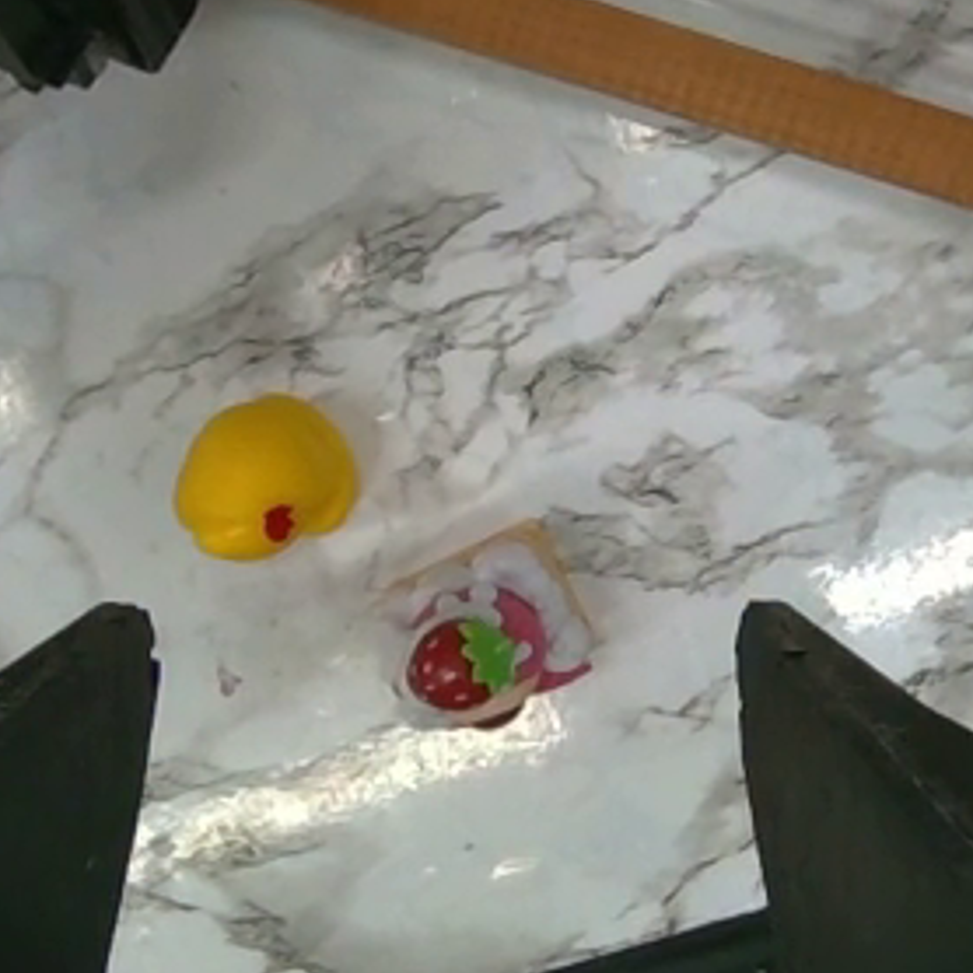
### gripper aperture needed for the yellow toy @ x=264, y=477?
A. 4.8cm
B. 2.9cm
A.

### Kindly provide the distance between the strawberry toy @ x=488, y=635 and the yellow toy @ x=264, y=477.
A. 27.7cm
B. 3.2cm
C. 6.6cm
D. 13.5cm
C.

